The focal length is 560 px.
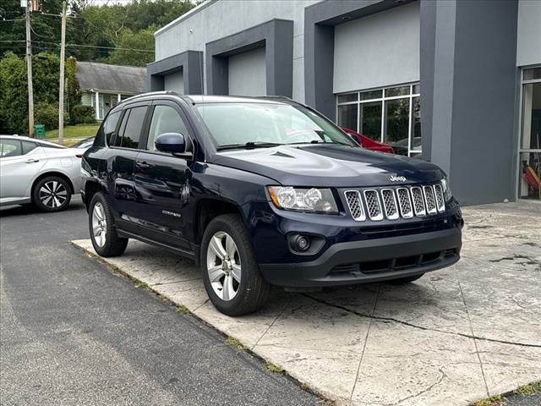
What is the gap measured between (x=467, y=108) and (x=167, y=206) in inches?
302

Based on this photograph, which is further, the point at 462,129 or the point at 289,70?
the point at 289,70

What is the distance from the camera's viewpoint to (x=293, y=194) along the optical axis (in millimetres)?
4012

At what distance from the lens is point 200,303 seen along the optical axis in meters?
4.94

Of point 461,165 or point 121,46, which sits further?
point 121,46

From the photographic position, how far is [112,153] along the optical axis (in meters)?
6.38

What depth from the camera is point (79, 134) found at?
41656 mm

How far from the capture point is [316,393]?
10.5ft

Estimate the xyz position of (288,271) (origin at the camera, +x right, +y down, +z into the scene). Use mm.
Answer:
(130, 492, 3996)

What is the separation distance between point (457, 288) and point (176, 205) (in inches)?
107

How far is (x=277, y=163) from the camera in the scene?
4273mm

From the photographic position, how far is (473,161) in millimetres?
11086

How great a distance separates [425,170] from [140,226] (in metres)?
2.92

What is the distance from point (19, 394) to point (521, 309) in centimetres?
378

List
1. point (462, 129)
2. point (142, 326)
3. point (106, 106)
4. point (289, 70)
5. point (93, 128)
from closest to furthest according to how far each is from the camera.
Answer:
point (142, 326)
point (462, 129)
point (289, 70)
point (93, 128)
point (106, 106)

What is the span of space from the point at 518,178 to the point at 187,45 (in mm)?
16148

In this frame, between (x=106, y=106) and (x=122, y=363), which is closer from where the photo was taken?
(x=122, y=363)

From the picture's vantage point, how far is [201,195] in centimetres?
466

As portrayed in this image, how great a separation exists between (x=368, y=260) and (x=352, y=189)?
1.70ft

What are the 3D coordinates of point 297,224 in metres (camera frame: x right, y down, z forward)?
(0.19, 0.15, 3.92)

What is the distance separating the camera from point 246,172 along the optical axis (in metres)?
4.30

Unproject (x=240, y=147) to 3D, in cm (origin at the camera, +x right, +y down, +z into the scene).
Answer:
(-26, -48, 488)

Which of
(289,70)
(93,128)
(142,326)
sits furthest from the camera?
(93,128)
